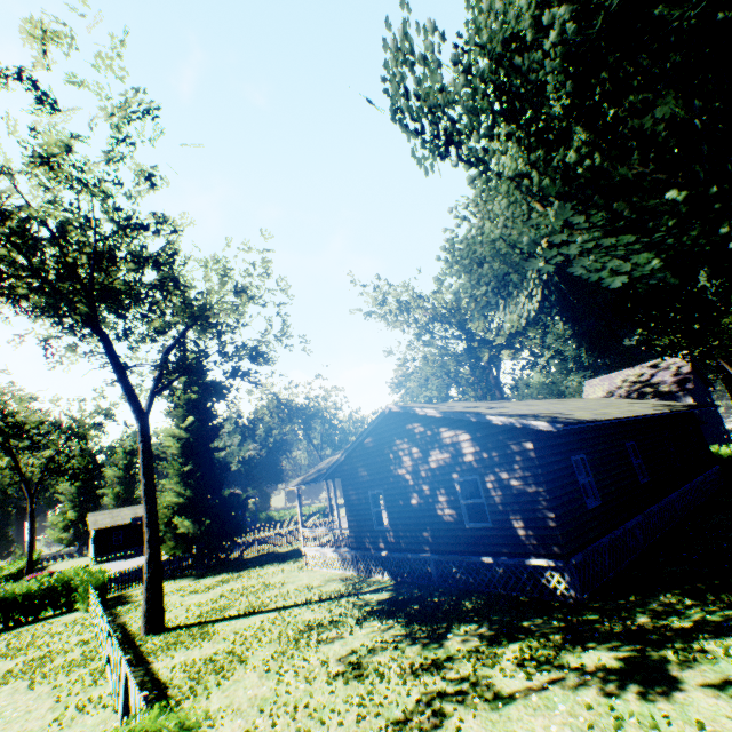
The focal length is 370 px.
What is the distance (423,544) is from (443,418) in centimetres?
488

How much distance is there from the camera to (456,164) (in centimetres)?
1391

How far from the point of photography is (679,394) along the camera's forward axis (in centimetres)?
3825

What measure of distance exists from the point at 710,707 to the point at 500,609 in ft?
17.4

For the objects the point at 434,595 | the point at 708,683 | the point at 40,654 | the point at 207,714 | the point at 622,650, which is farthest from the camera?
the point at 40,654

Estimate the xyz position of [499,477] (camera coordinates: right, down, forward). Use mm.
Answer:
(4141, 3466, 11375)

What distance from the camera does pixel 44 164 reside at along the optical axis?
12.3 m

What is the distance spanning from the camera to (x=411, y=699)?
6895 millimetres

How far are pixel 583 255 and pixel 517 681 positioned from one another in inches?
603

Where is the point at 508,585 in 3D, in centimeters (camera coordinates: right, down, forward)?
(463, 713, 1191)

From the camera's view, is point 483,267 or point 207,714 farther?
point 483,267

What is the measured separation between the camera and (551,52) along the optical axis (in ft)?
25.0

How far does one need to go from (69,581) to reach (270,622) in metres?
17.5

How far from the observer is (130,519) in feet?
167

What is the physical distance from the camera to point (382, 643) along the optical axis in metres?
9.45

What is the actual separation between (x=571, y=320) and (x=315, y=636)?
21.9 metres

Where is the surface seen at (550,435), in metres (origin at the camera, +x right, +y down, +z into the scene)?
(5.78, 2.17, 11.46)

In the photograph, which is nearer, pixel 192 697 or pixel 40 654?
pixel 192 697

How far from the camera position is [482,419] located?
11344 mm

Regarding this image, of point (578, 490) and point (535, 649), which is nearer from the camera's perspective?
point (535, 649)

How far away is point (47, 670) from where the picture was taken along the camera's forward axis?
12117 millimetres

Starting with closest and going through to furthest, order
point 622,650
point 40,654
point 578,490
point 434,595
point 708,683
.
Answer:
1. point 708,683
2. point 622,650
3. point 578,490
4. point 434,595
5. point 40,654

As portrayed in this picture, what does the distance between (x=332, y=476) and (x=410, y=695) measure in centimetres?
1186
